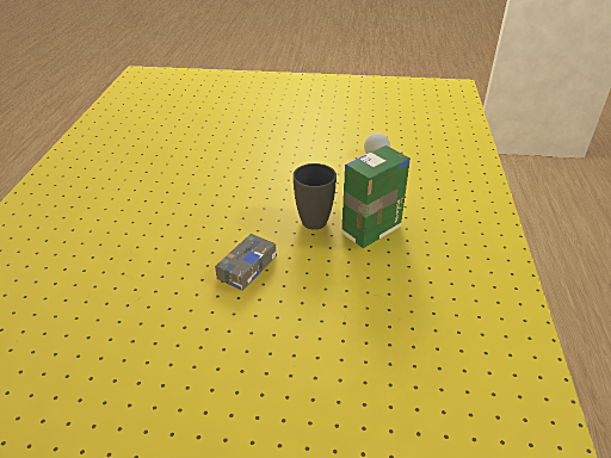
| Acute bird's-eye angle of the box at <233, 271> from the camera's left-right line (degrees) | 58° |
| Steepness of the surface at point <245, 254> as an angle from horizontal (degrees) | 0° |
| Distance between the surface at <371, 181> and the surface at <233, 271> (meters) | 0.20 m |
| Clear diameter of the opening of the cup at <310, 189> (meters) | 0.05 m |
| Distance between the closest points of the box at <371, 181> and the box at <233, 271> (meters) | 0.10 m |
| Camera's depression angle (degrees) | 39° |
